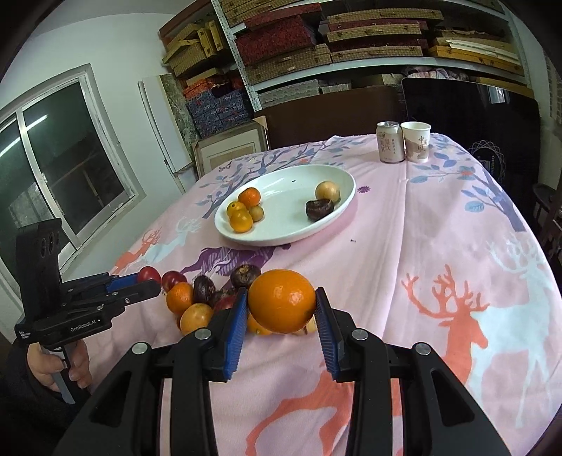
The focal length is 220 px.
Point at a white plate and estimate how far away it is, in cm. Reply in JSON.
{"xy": [285, 190], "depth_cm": 44.9}
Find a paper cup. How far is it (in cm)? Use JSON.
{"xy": [416, 132], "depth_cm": 34.5}
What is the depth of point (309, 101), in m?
1.068
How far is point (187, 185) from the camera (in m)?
1.571
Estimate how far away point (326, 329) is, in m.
0.083
